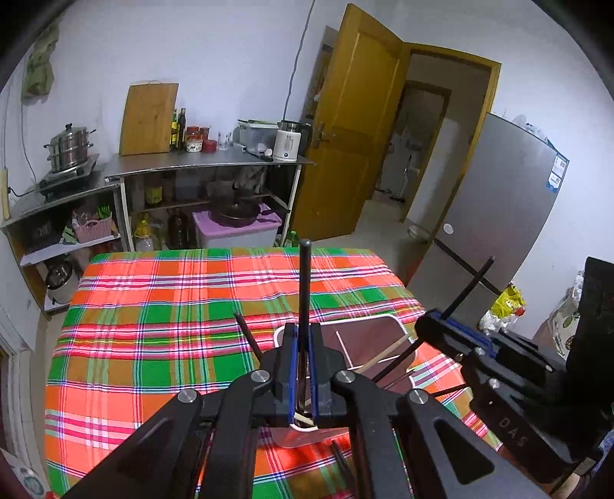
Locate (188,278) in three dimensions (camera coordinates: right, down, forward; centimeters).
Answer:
(-23.2, 2.0, 43.3)

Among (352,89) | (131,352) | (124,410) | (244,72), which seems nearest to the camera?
(124,410)

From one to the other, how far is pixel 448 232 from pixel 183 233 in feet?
5.43

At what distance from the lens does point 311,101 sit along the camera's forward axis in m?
1.49

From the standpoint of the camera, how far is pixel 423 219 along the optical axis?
278.6cm

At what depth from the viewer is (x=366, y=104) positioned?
4.620ft

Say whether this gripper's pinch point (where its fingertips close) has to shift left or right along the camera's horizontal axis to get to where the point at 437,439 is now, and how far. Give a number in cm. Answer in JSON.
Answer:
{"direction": "right", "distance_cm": 3.7}

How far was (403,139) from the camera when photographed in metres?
3.18

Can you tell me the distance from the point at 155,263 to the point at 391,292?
532mm

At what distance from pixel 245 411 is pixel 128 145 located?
5.111 feet

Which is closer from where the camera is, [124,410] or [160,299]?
[124,410]

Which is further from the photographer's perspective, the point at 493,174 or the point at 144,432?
the point at 493,174

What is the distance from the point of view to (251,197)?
1.55m

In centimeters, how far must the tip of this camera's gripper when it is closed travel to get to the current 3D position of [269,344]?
23.1

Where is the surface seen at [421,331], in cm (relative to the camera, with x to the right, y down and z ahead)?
(8.0, 4.3, 14.4)

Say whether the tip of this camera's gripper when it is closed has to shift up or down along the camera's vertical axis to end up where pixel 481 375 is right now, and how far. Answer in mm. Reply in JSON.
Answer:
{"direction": "down", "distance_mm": 21}

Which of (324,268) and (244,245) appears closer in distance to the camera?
(324,268)

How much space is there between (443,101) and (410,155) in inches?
52.76

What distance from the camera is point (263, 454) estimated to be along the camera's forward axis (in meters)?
0.22

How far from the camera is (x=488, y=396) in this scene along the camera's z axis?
75mm

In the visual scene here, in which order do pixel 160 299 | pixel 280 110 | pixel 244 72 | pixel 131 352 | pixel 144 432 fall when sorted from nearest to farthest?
pixel 144 432 < pixel 131 352 < pixel 160 299 < pixel 244 72 < pixel 280 110

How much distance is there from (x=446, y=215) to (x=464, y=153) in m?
1.86

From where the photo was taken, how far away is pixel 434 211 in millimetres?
2617

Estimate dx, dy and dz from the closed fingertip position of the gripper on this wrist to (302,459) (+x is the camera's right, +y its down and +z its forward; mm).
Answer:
(-2, 204, 95)

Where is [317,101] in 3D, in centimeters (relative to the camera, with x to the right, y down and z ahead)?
(8.7, -108.2, 124.9)

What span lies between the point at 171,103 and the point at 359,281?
1.40 metres

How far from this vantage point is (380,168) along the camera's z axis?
329.9 cm
